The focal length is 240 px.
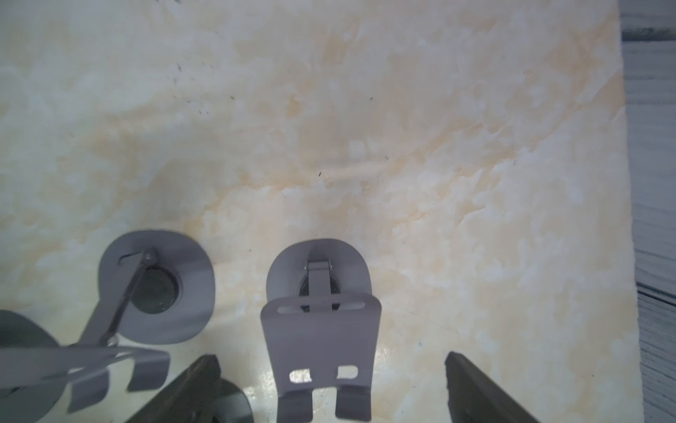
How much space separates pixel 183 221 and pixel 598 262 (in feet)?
1.127

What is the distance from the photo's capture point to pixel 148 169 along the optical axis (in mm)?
172

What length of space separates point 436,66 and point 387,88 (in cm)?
4.1

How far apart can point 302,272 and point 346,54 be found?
0.512 feet

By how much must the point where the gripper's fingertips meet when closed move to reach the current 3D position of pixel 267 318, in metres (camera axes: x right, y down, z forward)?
(-0.032, -0.009, 0.017)

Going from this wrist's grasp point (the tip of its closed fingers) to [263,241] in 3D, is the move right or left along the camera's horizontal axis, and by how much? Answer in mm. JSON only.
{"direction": "left", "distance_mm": 54}

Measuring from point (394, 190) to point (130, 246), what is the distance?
20.3 cm

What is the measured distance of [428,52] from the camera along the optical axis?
179mm

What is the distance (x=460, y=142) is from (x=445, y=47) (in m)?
0.067

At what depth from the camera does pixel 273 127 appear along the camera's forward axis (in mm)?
176

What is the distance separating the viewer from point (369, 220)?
0.612 ft

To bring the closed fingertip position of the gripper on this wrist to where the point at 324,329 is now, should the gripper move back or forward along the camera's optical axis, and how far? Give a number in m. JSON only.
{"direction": "forward", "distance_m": 0.022}

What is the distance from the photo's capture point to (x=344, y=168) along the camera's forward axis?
18.2cm

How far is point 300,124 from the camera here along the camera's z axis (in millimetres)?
177

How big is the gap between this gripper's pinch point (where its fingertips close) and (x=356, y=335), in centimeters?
2.7

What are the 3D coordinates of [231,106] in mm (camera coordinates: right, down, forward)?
(-74, -80, 172)

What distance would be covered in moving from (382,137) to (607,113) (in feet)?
0.615

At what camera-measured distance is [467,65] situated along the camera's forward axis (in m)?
0.182

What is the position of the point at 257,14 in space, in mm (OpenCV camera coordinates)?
(-54, -139, 168)

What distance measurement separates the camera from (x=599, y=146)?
19.5 cm

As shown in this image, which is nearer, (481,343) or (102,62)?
(102,62)

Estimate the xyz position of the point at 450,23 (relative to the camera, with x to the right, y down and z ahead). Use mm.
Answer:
(89, -141, 178)

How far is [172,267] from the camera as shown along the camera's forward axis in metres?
0.178
